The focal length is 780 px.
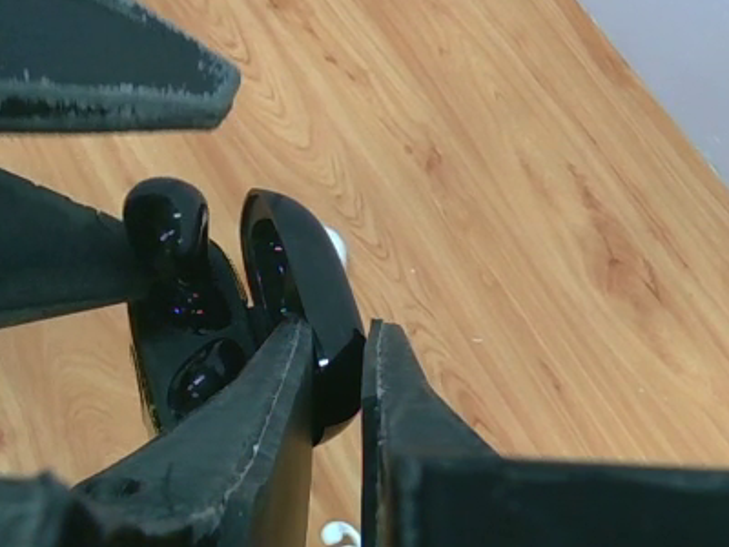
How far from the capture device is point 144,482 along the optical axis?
0.249 feet

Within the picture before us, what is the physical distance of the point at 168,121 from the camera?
0.360ft

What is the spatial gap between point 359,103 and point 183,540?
565mm

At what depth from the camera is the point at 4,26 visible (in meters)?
0.098

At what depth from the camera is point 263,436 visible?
0.093 metres

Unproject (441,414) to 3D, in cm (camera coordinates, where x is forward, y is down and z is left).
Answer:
(9.7, 1.7, -1.0)

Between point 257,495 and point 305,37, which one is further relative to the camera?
point 305,37

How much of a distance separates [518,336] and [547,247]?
81mm

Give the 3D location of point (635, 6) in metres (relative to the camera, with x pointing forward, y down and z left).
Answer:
(0.679, -0.235, -0.238)

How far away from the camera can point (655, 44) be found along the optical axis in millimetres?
677

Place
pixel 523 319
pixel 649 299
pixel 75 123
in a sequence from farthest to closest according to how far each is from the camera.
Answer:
pixel 649 299, pixel 523 319, pixel 75 123

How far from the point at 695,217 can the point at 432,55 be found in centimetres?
25.5

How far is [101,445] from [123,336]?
66 mm

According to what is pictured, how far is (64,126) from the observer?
10.2 cm

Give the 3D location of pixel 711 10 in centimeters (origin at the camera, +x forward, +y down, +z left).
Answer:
(62.3, -21.3, -28.1)

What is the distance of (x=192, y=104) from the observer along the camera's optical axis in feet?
0.360

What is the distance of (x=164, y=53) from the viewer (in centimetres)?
11.0

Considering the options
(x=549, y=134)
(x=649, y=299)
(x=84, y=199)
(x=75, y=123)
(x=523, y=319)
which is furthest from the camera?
(x=549, y=134)

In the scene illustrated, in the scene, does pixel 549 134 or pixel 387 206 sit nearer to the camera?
pixel 387 206

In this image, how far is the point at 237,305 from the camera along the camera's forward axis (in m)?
0.154

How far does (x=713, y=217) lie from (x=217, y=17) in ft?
1.430

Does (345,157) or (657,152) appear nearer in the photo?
(345,157)

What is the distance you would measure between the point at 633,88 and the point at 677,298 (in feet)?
0.678
